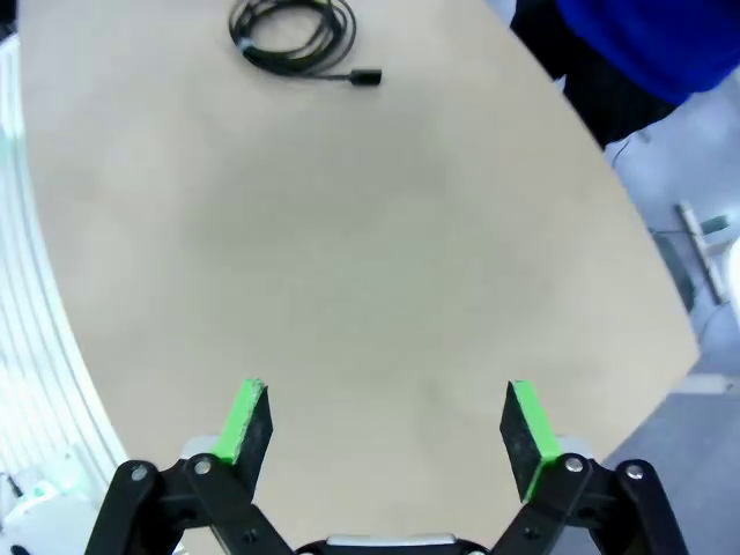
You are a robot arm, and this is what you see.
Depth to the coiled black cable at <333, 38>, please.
40 centimeters
